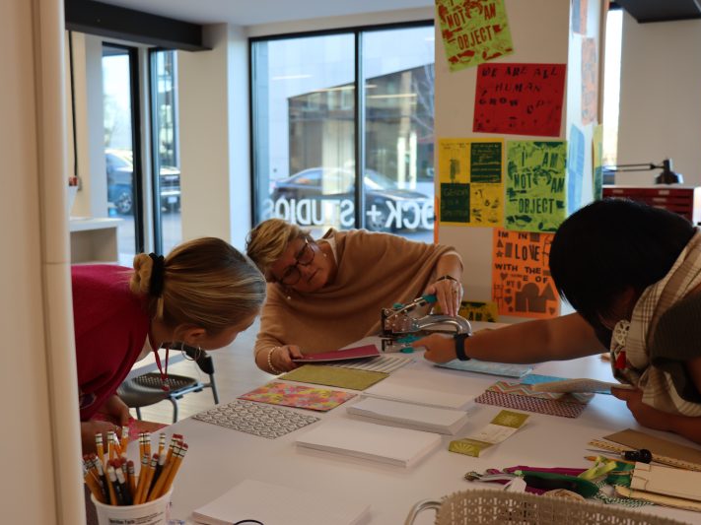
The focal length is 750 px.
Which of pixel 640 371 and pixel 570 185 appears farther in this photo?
pixel 570 185

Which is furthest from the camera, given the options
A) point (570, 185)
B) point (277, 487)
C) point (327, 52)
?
point (327, 52)

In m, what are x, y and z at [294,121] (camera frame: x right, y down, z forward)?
(-0.61, -1.52, 8.12)

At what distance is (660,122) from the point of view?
622cm

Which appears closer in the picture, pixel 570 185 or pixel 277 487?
pixel 277 487

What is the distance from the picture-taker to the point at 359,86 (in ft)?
25.1

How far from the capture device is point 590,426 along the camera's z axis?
163cm

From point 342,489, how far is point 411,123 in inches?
256

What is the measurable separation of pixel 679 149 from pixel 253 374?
3.90 metres

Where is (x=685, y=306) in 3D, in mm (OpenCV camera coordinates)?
(613, 81, 1383)

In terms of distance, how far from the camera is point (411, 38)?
7390 mm

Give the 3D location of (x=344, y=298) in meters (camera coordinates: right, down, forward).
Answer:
(-0.02, 0.13, 2.71)

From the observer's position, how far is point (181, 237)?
8606mm

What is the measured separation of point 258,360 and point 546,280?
3.42 ft

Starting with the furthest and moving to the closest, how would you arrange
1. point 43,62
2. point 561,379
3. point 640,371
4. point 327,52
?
point 327,52 → point 561,379 → point 640,371 → point 43,62

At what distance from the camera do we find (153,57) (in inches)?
338

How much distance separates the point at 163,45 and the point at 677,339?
7017 mm

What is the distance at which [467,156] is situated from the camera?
274 cm

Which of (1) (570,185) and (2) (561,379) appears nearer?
(2) (561,379)

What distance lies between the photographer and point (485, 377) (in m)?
2.03

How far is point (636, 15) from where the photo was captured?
5.91 metres

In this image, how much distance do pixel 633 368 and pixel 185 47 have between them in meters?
6.98

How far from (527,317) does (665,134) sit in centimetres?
418
